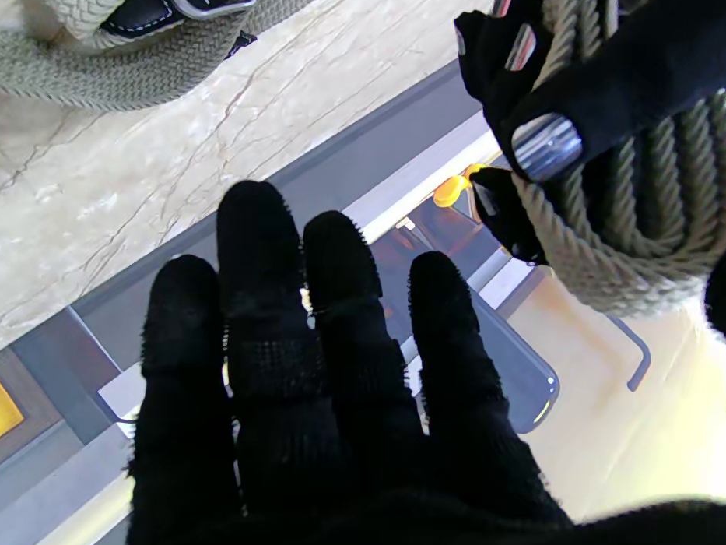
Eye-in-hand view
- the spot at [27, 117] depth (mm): 221
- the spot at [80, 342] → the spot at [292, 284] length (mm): 387
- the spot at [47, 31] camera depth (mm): 190
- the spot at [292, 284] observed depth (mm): 97
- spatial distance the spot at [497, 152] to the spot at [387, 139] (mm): 149
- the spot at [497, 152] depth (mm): 560
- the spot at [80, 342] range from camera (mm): 395
